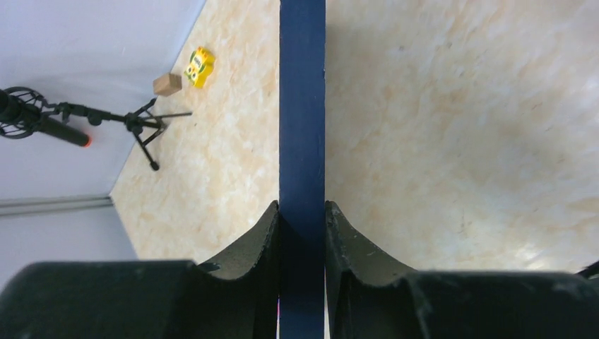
1. Which lies at the greater depth: the spot at pixel (139,122) or the spot at pixel (315,241)?
spot at pixel (139,122)
2. Which lies at the greater depth: the spot at pixel (506,176) or the spot at pixel (26,259)?
spot at pixel (26,259)
3. Which lies at the greater depth: the spot at pixel (277,266) or the spot at pixel (19,75)?
spot at pixel (19,75)
4. need distance the spot at pixel (26,259) to the spot at pixel (139,122)
(Unit: cm) Roughly is fine.
40
